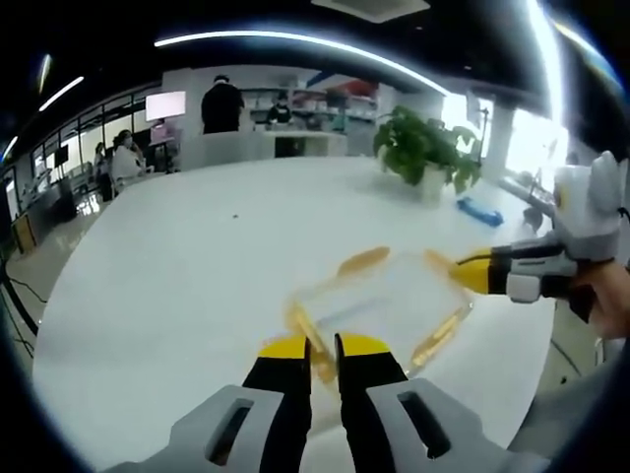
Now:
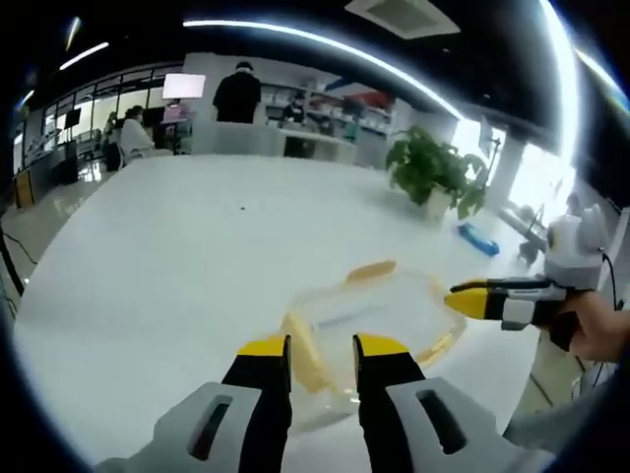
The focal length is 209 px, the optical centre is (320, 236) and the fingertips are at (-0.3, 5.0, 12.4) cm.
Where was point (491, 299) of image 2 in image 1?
[492, 274]
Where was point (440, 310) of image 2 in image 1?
[445, 290]
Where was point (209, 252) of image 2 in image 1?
[206, 264]
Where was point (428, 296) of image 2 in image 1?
[431, 276]
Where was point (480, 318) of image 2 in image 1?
[486, 293]
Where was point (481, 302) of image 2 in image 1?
[484, 277]
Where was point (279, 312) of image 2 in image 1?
[278, 313]
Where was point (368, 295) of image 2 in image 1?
[367, 283]
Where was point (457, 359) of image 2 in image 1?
[467, 341]
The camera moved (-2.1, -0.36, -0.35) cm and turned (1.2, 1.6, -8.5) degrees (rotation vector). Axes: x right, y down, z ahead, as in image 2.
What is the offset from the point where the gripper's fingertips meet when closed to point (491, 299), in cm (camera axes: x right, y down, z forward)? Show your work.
Same point in image 1: (492, 274)
Lens distortion: too large to triangulate
Depth by eye: about 13.5 cm
Right of the camera: about 15.5 cm
Down from the camera: about 5.7 cm
From the fingertips = (right, down, depth) - fingertips = (15.5, 5.7, 13.5) - (-0.3, 5.0, 12.4) = (15.8, 0.7, 1.1) cm
Between the fingers? no
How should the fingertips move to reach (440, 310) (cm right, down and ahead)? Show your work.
Same point in image 1: (445, 290)
Lens distortion: too large to triangulate
Depth by eye: about 28.0 cm
Right of the camera: about 19.2 cm
Down from the camera: about 12.0 cm
From the fingertips = (right, down, depth) - fingertips = (19.2, 12.0, 28.0) - (-0.3, 5.0, 12.4) = (19.5, 7.0, 15.6) cm
Between the fingers? no
